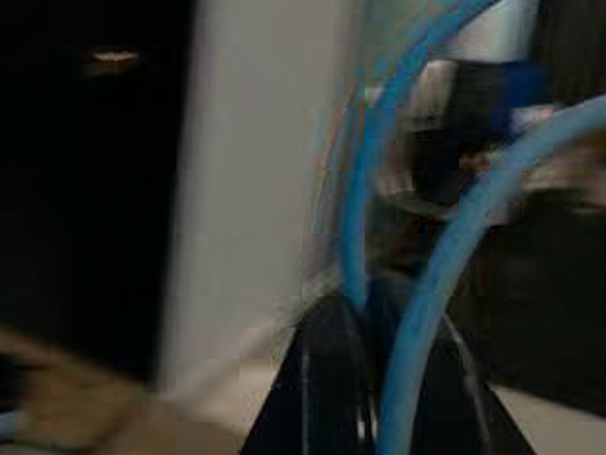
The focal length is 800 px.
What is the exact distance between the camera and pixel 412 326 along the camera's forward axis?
7.8cm

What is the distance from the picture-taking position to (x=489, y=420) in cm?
7.8

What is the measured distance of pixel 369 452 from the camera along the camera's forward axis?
7.3cm

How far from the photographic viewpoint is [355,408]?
76 mm

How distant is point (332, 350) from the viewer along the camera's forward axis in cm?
8.4
